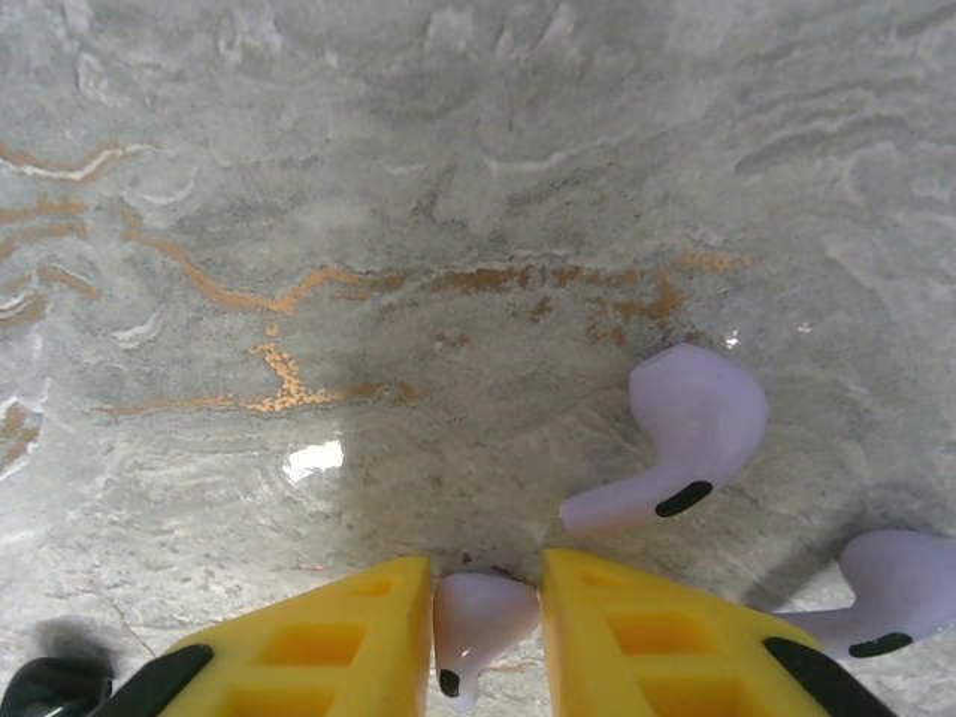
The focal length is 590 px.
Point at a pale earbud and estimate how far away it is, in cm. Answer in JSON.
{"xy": [481, 616], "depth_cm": 8.8}
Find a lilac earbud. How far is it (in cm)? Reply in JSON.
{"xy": [695, 426], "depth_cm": 6.9}
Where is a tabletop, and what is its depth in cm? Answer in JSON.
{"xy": [300, 224], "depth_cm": 7.3}
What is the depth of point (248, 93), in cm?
6.7
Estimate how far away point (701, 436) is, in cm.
6.8
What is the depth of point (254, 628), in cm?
6.8
